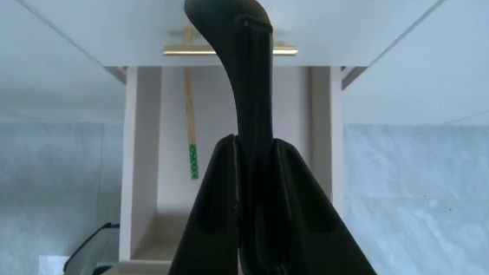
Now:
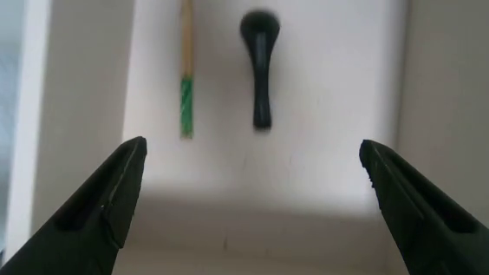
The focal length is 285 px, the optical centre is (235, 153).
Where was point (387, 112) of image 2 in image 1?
[309, 155]
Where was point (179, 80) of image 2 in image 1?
[188, 145]
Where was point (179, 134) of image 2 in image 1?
[191, 177]
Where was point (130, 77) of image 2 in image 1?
[160, 147]
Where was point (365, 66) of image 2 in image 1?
[295, 129]
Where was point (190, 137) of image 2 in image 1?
[197, 177]
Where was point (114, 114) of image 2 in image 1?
[154, 170]
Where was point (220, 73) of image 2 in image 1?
[212, 139]
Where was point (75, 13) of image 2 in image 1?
[140, 127]
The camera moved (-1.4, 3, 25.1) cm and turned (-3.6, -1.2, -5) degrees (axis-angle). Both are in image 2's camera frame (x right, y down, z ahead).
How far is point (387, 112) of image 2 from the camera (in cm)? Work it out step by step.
In image 1: (309, 155)
Lens distortion: small
Corrected for the turn = (309, 155) rotated by (3.6, 1.2, 5) degrees = (316, 144)
Parallax in x = 316 − 387 = -71 px
Pixels from centre = 316 − 235 = 81 px
Depth = (focal length × move right − pixels from centre × move ahead) ÷ parallax = (285 × (-1.4) − 81 × 25.1) ÷ (-71) = (-399 − 2033.1) ÷ (-71) = -2432.1 ÷ (-71) = 34.3 cm
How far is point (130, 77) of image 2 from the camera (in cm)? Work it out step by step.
In image 1: (160, 147)
Lens distortion: small
Corrected for the turn = (160, 147) rotated by (3.6, 1.2, 5) degrees = (168, 123)
Parallax in y = 123 − 77 = 46 px
Pixels from centre = 123 − 153 = -30 px
Depth = (focal length × move down − pixels from centre × move ahead) ÷ parallax = (285 × 3 − (-30) × 25.1) ÷ 46 = (855 − (-753)) ÷ 46 = 1608 ÷ 46 = 35.0 cm
